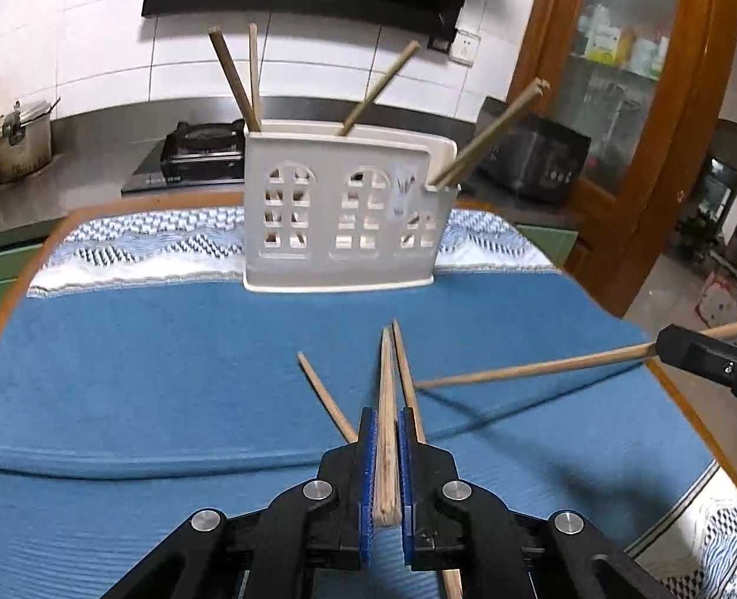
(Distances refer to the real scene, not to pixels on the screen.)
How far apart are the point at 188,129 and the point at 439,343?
782 mm

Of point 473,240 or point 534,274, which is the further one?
point 473,240

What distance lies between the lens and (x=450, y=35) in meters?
0.878

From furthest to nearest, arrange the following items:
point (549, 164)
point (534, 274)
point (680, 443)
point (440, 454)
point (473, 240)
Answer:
point (549, 164) → point (473, 240) → point (534, 274) → point (680, 443) → point (440, 454)

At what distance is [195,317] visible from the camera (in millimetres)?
279

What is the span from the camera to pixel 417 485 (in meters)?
0.078

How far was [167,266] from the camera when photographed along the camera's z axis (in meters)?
0.329

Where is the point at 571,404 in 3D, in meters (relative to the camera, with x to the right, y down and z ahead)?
(0.178, 0.091, 0.274)

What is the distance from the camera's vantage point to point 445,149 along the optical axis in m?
0.330

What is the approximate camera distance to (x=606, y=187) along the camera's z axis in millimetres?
875

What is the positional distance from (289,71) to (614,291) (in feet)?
3.802

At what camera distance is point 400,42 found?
0.913 metres

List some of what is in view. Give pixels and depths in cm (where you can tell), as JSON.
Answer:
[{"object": "white slotted utensil holder", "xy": [328, 223], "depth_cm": 29.6}, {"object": "gas stove", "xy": [204, 149], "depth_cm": 69.1}, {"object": "blue towel", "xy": [151, 370], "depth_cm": 22.7}, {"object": "wooden chopstick", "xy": [387, 364]}]

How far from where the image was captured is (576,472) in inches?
8.60

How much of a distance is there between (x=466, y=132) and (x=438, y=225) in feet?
3.285

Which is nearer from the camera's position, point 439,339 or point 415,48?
point 415,48

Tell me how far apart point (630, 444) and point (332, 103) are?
3.514ft

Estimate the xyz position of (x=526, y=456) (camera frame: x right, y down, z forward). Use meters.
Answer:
(0.114, 0.112, 0.228)
